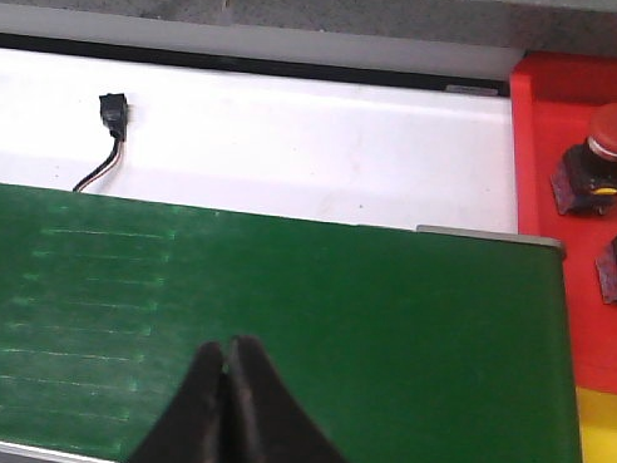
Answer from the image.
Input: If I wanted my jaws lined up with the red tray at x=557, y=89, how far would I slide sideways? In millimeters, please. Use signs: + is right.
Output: 241
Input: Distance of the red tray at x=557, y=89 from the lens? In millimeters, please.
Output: 464
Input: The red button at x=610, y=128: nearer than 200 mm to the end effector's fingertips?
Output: nope
